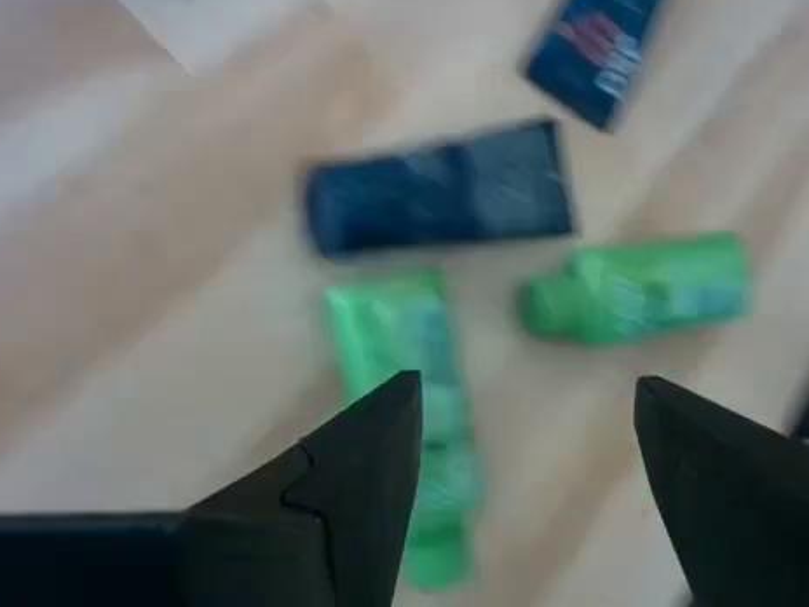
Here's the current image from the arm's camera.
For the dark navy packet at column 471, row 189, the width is 3.0 cm.
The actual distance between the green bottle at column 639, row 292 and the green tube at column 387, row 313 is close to 9.3 cm.
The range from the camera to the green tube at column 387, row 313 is 16.2 cm.
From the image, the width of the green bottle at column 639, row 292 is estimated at 3.4 cm.
